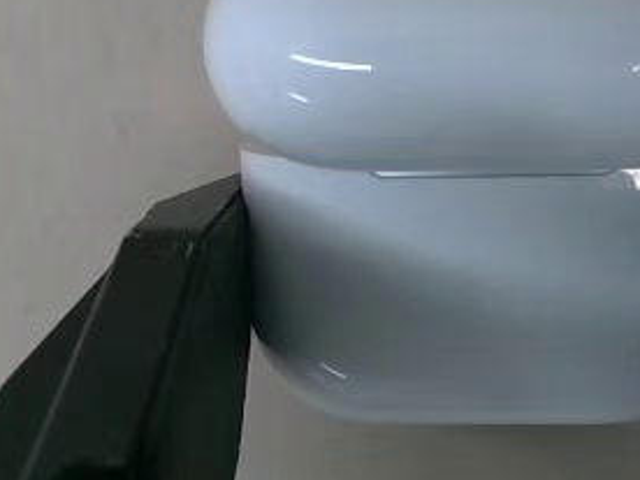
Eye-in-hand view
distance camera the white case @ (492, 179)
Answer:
0.082 m or so.
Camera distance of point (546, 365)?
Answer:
It's 0.087 m away.
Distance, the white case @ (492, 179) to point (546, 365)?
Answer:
Looks like 0.019 m.
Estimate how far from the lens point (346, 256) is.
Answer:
It's 0.087 m away.
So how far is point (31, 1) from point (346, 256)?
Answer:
approx 0.049 m
